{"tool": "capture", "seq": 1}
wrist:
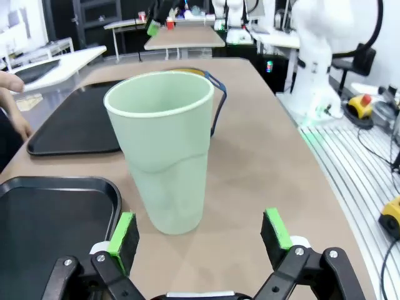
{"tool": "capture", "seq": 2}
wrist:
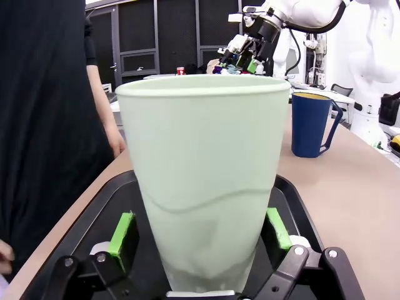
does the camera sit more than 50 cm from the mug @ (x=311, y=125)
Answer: No.
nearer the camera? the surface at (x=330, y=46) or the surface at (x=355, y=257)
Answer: The surface at (x=355, y=257).
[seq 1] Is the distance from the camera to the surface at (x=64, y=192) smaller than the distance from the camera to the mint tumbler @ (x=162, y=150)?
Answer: No.
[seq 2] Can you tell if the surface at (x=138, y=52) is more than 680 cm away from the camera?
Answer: No.
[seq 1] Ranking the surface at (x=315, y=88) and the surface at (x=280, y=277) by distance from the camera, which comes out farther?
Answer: The surface at (x=315, y=88).
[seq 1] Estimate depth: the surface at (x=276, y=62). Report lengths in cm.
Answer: 237.3 cm.
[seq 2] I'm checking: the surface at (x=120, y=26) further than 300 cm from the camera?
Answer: Yes.
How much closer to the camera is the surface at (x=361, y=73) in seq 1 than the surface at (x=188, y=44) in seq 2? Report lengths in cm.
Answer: 218.2 cm.
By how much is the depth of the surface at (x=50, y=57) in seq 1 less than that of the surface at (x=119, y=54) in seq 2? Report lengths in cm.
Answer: 179.3 cm.
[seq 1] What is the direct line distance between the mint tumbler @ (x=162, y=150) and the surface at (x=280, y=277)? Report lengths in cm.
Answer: 11.3 cm.
